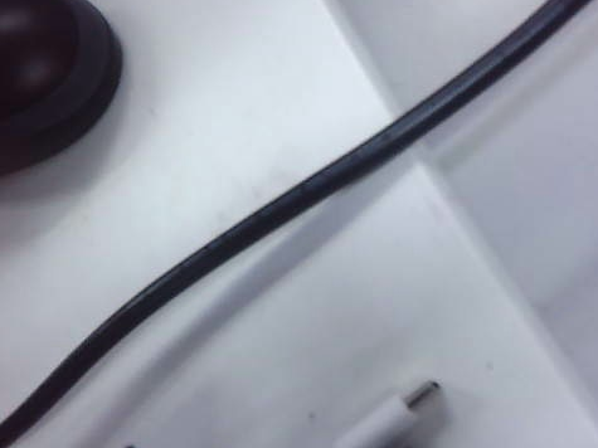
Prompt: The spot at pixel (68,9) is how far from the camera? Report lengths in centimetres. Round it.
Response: around 18 centimetres

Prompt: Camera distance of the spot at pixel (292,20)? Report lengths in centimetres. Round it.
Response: around 16 centimetres

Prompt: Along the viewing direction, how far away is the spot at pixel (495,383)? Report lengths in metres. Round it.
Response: around 0.11 metres

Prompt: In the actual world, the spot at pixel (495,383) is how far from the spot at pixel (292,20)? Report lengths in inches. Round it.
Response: around 4 inches

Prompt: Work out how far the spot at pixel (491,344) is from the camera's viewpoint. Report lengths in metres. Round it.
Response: around 0.12 metres

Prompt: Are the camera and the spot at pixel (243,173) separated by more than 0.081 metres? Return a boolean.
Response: true

